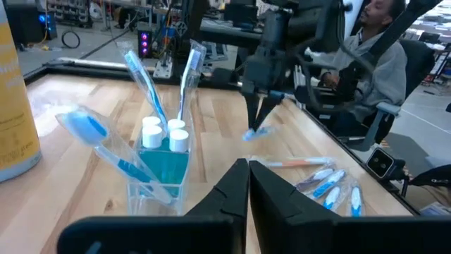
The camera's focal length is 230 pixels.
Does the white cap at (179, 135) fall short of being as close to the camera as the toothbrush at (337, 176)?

no

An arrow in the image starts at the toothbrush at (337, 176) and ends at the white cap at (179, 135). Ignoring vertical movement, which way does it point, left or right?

left

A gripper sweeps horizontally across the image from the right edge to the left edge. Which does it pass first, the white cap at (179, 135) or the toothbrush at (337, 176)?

the toothbrush

